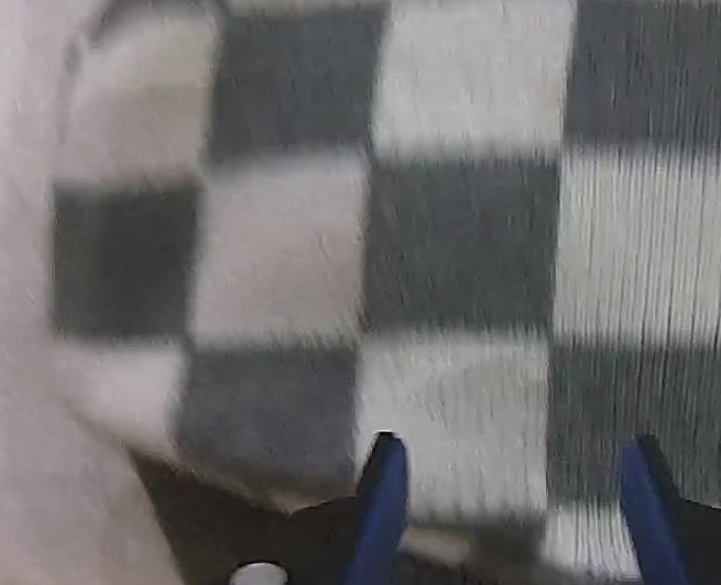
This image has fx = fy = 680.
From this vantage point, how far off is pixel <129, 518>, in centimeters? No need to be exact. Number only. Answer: 22
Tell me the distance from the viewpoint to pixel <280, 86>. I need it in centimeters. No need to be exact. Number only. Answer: 18
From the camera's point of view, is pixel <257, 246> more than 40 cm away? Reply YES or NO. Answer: NO
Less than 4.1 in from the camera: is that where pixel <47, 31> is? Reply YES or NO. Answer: NO
